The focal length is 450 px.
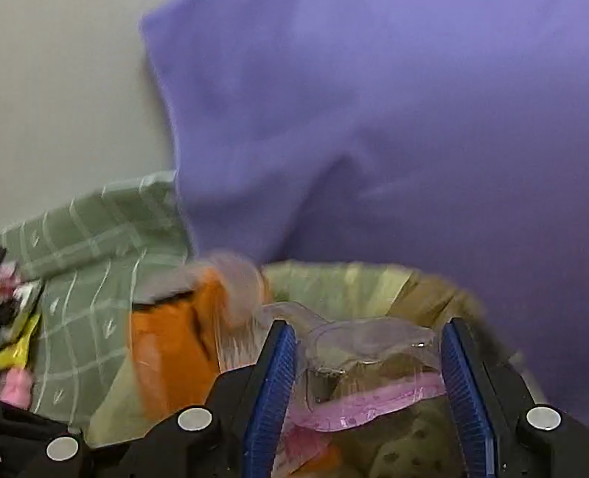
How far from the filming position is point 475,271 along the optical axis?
12.30 inches

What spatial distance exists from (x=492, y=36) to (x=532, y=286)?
0.639 feet

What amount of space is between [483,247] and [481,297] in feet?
0.14

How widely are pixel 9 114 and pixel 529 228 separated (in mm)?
508

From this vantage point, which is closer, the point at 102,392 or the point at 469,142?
the point at 469,142

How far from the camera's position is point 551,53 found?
0.27m

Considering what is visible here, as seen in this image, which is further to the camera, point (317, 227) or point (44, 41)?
point (44, 41)

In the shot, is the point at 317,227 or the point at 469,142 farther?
the point at 317,227

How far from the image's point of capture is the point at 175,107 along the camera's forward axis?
35.6cm

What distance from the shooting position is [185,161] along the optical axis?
0.35 metres

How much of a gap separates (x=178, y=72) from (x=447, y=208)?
0.24m

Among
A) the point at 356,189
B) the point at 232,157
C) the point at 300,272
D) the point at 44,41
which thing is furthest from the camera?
the point at 44,41

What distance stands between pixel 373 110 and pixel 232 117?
111 mm

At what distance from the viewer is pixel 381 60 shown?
0.29 m

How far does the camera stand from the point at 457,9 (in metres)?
0.29

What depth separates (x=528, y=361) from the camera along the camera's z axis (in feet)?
1.15

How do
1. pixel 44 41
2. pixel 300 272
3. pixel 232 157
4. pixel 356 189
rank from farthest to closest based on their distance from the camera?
pixel 44 41, pixel 232 157, pixel 356 189, pixel 300 272

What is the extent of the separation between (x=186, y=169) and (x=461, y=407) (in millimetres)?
304

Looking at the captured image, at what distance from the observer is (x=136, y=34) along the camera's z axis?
0.37m

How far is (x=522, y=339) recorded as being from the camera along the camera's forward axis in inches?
13.38

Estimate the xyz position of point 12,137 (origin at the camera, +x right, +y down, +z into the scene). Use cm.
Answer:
(-31.3, -10.4, 42.0)

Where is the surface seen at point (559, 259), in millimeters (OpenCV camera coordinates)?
(204, 18, 310)

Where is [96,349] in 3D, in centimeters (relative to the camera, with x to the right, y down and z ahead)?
(-18.8, 10.3, 38.9)
